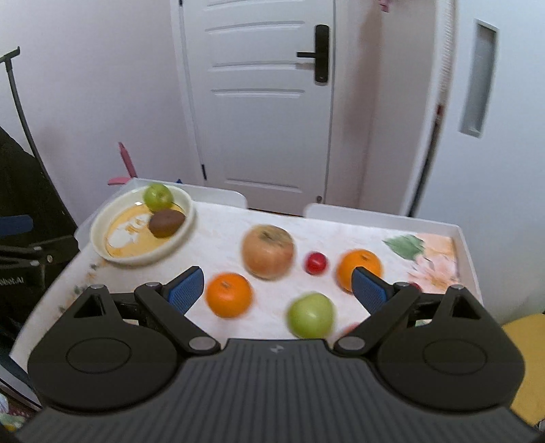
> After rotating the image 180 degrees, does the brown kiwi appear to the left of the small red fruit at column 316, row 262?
no
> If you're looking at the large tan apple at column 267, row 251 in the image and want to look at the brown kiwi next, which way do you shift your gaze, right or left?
left
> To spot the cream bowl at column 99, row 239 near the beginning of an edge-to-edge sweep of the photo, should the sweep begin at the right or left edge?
left
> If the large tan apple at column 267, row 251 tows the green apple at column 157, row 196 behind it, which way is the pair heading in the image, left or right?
right
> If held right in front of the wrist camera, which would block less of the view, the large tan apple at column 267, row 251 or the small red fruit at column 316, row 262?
the small red fruit
